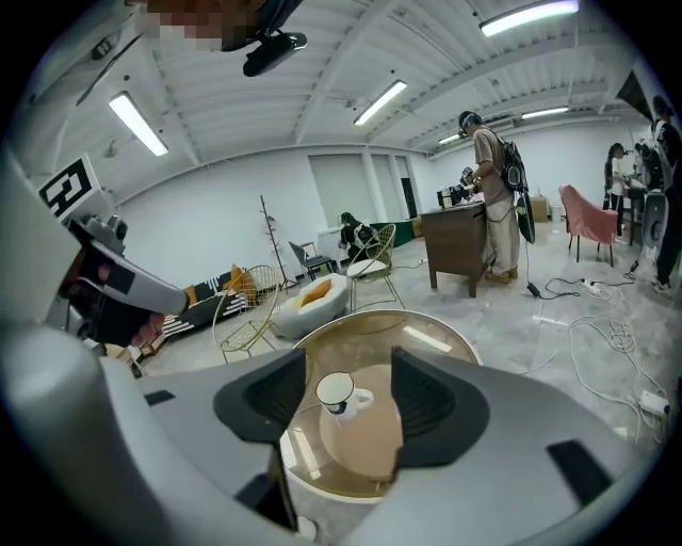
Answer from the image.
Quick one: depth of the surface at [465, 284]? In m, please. 1.37 m
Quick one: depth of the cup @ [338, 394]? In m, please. 0.26 m
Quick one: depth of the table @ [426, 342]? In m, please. 0.50 m
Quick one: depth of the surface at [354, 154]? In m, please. 3.58 m
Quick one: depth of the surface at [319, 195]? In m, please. 3.24 m
